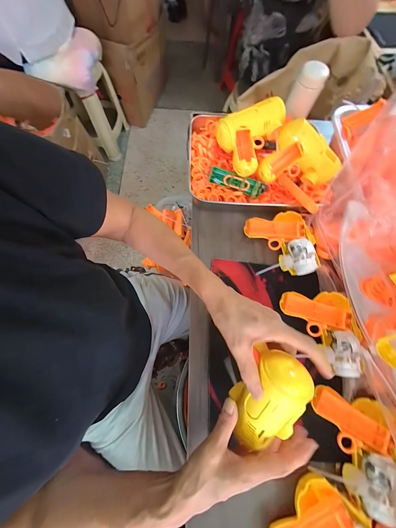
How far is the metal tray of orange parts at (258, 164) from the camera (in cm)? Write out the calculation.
Edges: (189, 162), (341, 162)
Actual size: about 31.1 cm
Apparent size = 341 - 189 = 152 px
Focal length: about 200 px
Distance = focal length * actual size / apparent size = 200 * 31.1 / 152 = 40.9 cm
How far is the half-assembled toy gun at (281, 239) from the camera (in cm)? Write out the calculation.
Edges: (255, 217), (312, 272)
Actual size: about 16.2 cm
Apparent size = sqrt((312 - 255)^2 + (272 - 217)^2) = 79 px
Distance = focal length * actual size / apparent size = 200 * 16.2 / 79 = 41.0 cm
